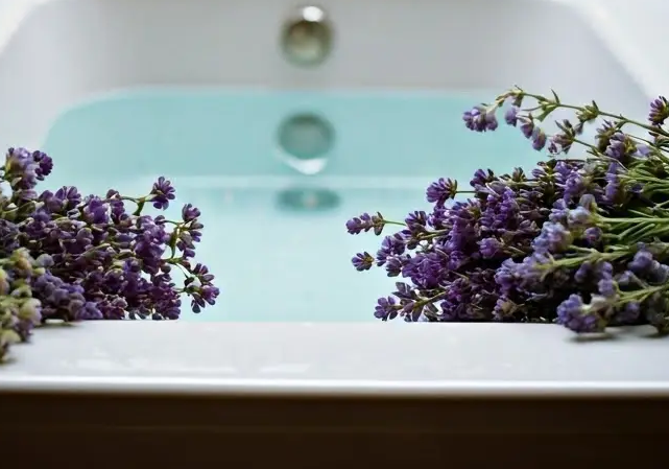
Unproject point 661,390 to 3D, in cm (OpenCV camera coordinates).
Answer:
(22, 10, 106)

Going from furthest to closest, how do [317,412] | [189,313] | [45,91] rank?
1. [45,91]
2. [189,313]
3. [317,412]

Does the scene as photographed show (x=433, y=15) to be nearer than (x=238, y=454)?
No

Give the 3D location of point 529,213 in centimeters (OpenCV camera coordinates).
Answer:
(15, -2, 123)

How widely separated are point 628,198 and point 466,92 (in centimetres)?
140

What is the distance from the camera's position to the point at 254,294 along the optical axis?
1892 millimetres

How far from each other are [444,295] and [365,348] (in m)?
0.16

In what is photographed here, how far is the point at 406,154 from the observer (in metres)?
2.42

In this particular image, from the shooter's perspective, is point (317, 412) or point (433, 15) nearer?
point (317, 412)

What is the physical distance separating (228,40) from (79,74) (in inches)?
10.3

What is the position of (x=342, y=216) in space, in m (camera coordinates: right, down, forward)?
(0.01, -0.03, 2.21)

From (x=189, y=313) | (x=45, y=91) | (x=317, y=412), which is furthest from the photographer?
(x=45, y=91)

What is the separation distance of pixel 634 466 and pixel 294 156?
1375 millimetres

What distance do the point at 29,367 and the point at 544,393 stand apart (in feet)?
1.16

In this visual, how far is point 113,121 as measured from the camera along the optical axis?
248cm

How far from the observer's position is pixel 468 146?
93.5 inches

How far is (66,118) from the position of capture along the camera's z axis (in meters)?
2.43

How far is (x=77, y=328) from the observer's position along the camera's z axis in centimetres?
116

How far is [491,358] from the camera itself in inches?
43.7

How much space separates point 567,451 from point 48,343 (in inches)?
14.8

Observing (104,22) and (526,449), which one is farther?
(104,22)

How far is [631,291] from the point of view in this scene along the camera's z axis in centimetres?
116

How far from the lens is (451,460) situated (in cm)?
109
